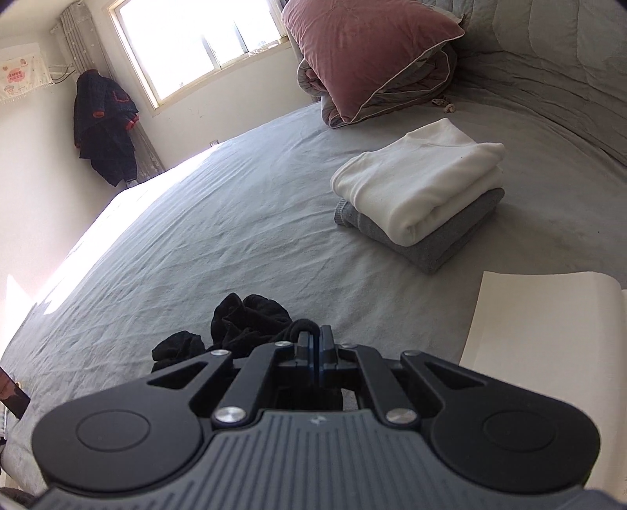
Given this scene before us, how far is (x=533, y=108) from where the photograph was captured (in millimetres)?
453

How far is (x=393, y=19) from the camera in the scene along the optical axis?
491 millimetres

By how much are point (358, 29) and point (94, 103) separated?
7.911 feet

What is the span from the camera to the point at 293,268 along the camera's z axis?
0.402 m

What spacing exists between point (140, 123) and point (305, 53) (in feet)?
7.658

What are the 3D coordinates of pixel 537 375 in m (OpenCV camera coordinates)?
(0.169, 0.087, 0.161)

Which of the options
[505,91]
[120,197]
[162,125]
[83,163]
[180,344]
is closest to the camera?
[180,344]

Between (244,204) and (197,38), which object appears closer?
(244,204)

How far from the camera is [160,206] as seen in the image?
964 mm

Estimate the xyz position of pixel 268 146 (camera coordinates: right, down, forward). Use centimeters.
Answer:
(-16.9, -40.6, 97.4)

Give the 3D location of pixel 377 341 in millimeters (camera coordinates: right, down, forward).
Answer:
(58, 76, 266)

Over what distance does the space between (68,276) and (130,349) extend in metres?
0.889

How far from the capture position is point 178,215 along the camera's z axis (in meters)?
0.786

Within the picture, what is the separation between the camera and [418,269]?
1.040ft

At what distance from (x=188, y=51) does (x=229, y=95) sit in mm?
649

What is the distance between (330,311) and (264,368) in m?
0.241

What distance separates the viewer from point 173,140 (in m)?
2.374

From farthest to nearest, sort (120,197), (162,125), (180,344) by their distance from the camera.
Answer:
(162,125), (120,197), (180,344)

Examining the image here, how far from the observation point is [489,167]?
0.275 m

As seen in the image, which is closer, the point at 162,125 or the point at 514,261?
the point at 514,261

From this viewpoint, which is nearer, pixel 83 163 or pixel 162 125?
pixel 83 163

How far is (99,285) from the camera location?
0.649 metres

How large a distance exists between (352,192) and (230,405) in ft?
1.024
